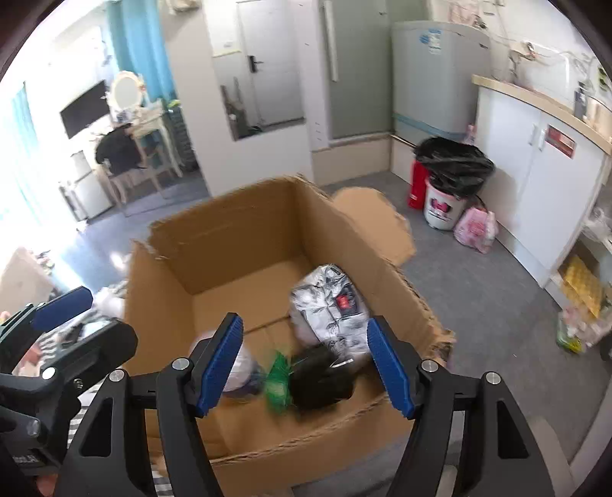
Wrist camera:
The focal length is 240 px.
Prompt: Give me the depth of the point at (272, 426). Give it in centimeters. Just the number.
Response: 22.2

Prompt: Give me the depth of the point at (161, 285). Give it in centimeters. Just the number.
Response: 27.6

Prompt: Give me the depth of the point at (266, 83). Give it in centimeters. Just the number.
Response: 248.8

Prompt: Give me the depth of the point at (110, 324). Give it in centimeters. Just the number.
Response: 7.2

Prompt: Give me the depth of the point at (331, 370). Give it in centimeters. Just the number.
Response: 19.7

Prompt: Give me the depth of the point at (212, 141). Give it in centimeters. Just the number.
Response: 102.4

